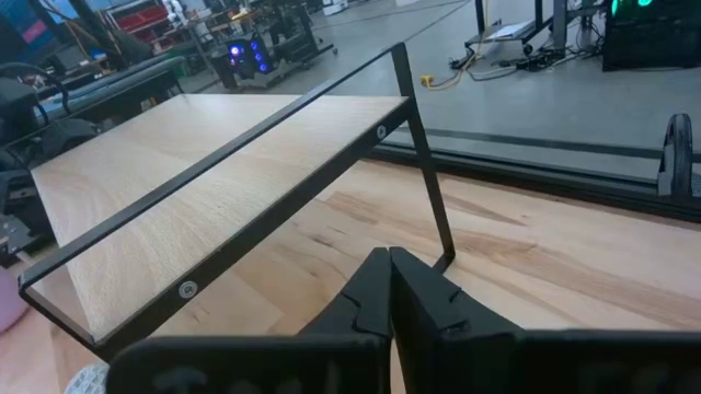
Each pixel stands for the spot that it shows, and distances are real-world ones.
From the spot at (251, 21) to the spot at (588, 281) it is 4.34 meters.
The segment joining the spot at (523, 166) and the spot at (577, 21) has a length of 2.99 meters.
The z-distance from the camera to the spot at (192, 103) is 0.42 meters.
Looking through the camera, the spot at (588, 281) is about 0.25 meters away.
Looking through the camera, the spot at (466, 24) is about 3.94 meters away.
